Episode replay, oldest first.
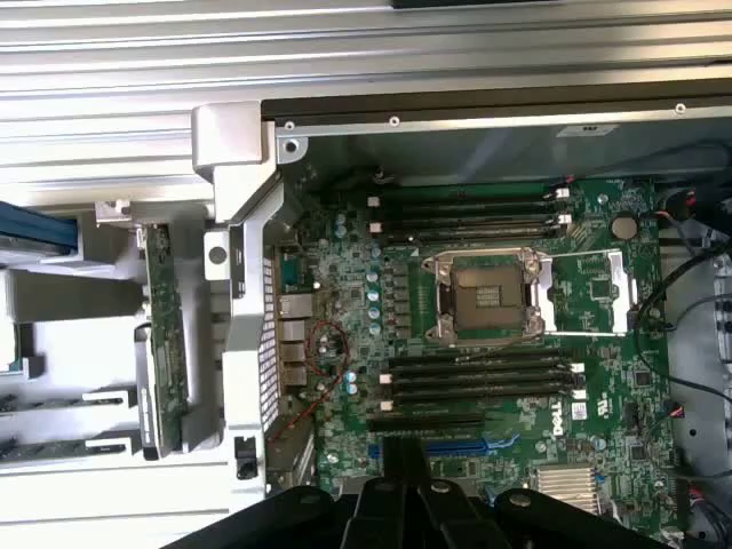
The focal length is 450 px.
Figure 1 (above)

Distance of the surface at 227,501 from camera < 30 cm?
No.
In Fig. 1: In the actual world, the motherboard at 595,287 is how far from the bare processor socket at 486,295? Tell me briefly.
~8.9 cm
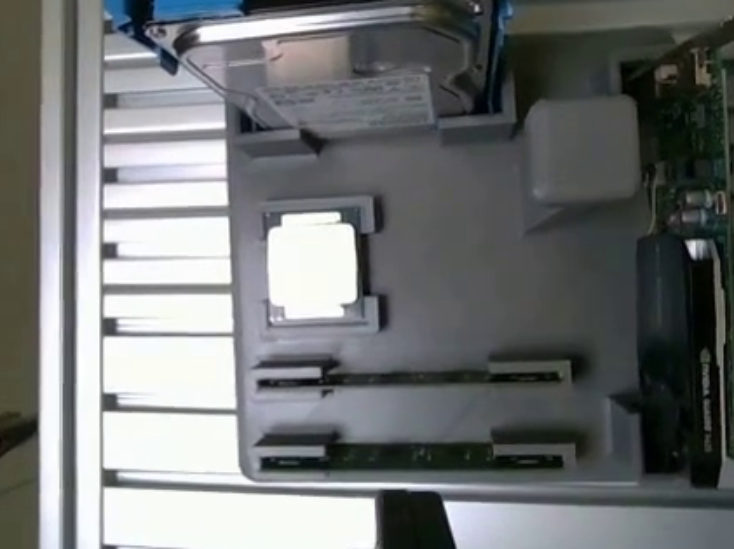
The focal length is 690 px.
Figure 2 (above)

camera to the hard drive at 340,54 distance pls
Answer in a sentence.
It's about 21.4 cm away.
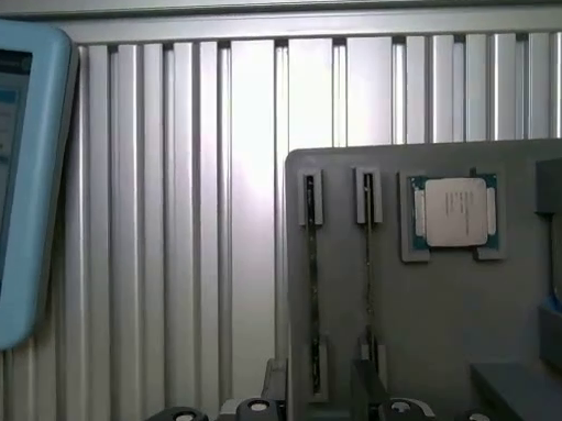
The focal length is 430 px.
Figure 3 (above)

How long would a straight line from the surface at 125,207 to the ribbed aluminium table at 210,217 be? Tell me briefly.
About 6.0 cm, straight-line.
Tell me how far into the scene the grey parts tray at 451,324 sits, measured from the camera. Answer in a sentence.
The grey parts tray at 451,324 sits about 27.9 cm away.
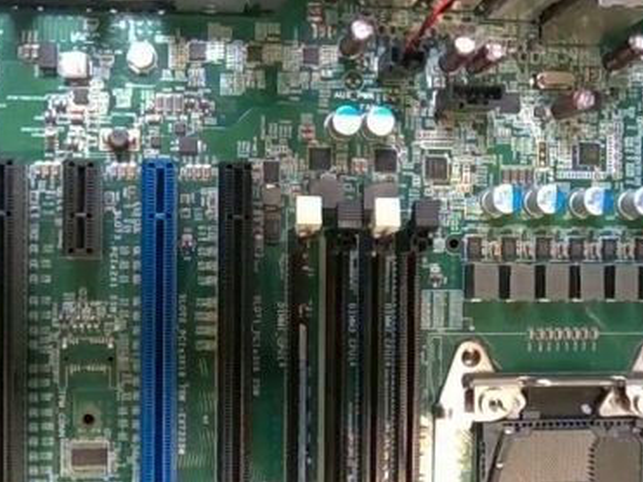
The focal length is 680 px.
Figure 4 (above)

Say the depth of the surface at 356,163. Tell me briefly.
Close to 19.5 cm.
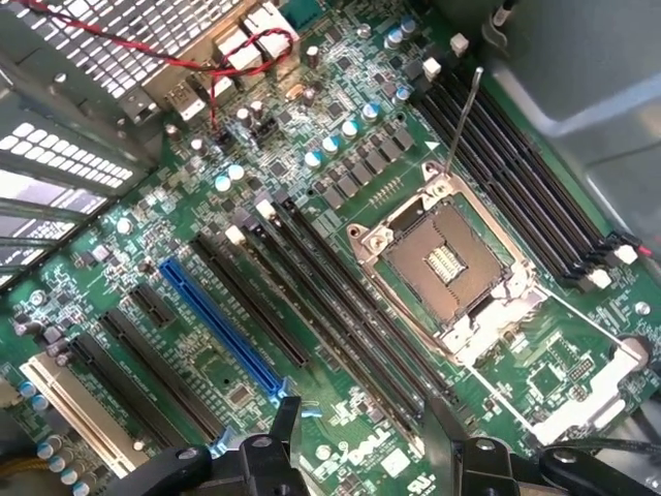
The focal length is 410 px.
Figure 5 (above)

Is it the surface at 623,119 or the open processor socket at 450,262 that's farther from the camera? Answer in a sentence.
The open processor socket at 450,262 is further.
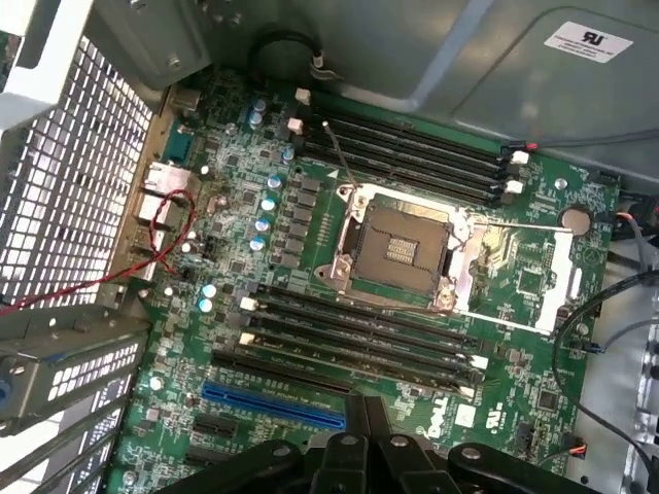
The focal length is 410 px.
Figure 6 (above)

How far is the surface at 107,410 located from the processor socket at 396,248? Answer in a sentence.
It's about 19.5 cm.
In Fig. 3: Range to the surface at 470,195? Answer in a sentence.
I'd estimate 26.5 cm.
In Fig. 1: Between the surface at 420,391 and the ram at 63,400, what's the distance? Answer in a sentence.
My estimate is 29.2 cm.
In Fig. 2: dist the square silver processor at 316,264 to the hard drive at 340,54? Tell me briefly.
13.0 cm
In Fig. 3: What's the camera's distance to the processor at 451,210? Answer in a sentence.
Its depth is about 26.6 cm.
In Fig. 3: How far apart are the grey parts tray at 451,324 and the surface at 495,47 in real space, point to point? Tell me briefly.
18.6 cm
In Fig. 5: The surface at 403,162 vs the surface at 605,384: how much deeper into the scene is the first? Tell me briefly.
By about 4.3 cm.
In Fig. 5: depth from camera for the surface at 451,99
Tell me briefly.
Approximately 22.9 cm.
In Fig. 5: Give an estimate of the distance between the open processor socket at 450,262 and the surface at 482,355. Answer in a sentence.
I'd say 5.7 cm.
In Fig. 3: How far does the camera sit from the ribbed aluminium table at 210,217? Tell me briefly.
Estimated at 29.6 cm.
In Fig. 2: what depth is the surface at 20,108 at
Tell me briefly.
About 127.8 cm.
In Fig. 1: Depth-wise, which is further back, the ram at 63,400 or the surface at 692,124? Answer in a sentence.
The ram at 63,400 is the farther one.
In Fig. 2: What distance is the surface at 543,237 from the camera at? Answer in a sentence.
It's roughly 32.3 cm from the lens.
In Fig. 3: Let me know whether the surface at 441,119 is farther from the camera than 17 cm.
Yes.
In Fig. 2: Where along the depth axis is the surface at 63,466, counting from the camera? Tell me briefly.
Estimated at 36.4 cm.
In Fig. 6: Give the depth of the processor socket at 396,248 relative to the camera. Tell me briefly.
About 26.8 cm.
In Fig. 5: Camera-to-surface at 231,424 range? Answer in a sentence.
I'd say 22.2 cm.
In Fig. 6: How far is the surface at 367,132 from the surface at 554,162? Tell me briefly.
Best guess: 13.4 cm.
